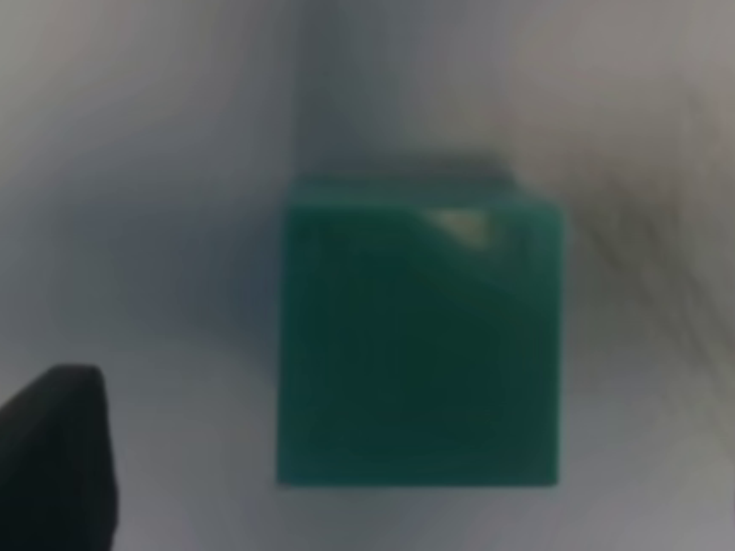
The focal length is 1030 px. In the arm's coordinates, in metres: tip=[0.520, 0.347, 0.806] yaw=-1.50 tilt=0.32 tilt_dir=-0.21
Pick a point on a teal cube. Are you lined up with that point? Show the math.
Teal cube: pixel (419, 330)
Where the gripper would land: (420, 352)
Offset right in the image ≈ 0.000 m
Offset up in the image ≈ 0.003 m
Image right, in the arm's axes = (cos(yaw), sin(yaw)) = (cos(-1.50), sin(-1.50)) = (0.071, -0.997)
Image up, in the arm's axes = (-sin(yaw), cos(yaw)) = (0.997, 0.071)
Move = offset right * image right + offset up * image up = 0.000 * (0.071, -0.997) + 0.003 * (0.997, 0.071) = (0.003, 0.000) m
New position = tip + move = (0.520, 0.347) + (0.003, 0.000) = (0.523, 0.347) m
Distance to move = sqrt(0.003^2 + 0.000^2) = 0.003 m
Lined up (within 0.02 m)? 0.003 < 0.02, so yes
